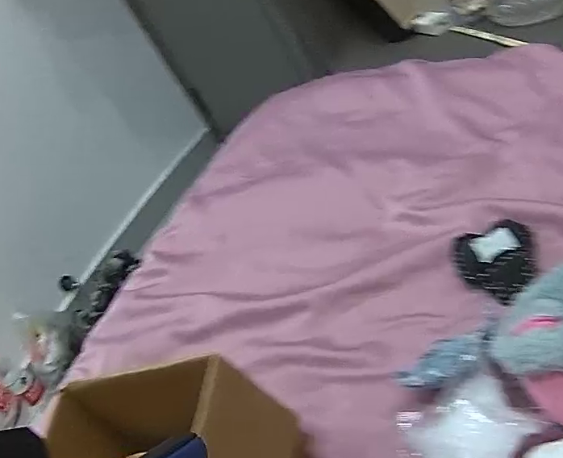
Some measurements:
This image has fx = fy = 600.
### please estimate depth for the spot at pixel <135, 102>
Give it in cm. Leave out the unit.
163.6

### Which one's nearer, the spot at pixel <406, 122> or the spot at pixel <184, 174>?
spot at pixel <406, 122>

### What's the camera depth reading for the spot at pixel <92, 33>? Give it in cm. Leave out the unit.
151.8

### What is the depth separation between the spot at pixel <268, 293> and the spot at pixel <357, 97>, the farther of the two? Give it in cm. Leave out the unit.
14.0

